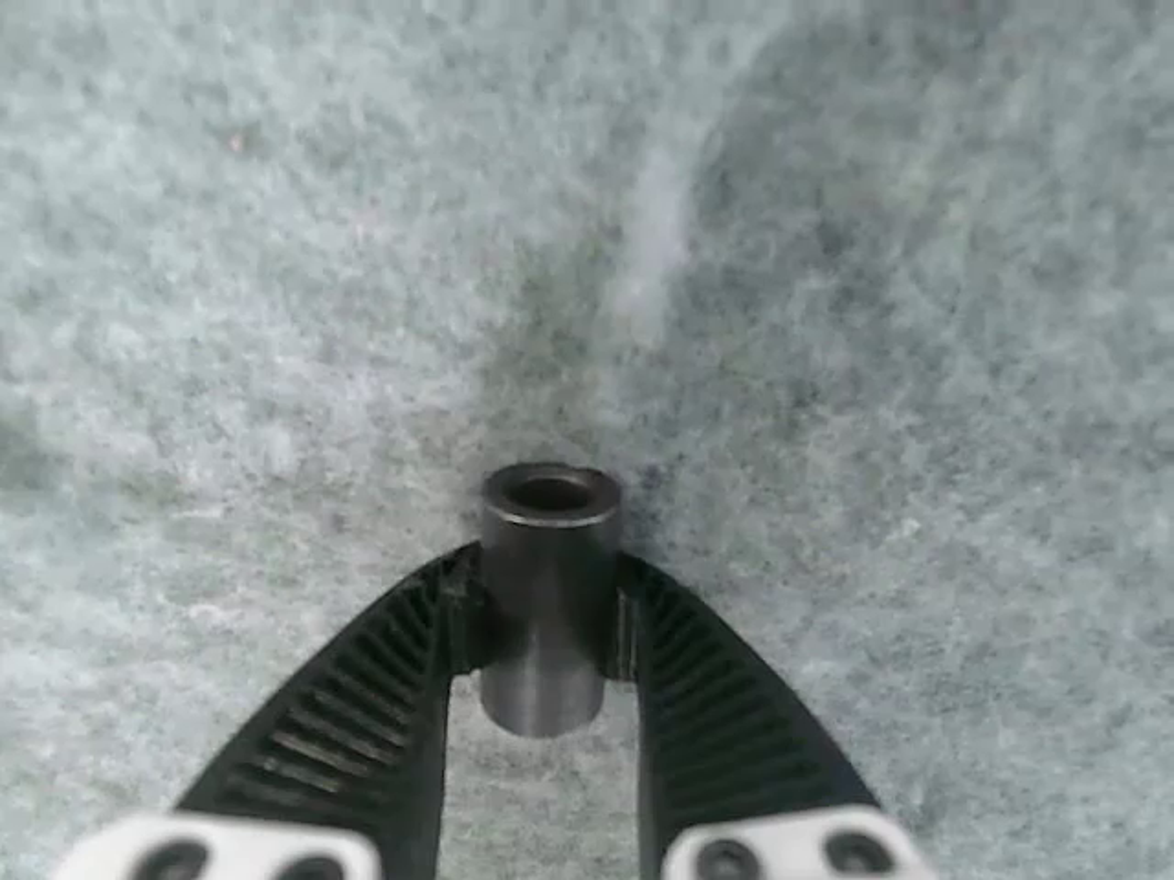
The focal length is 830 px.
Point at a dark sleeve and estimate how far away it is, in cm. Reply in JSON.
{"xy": [545, 635], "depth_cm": 11.1}
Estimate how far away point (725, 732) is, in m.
0.09
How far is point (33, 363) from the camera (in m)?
0.12
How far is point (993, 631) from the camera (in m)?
0.13
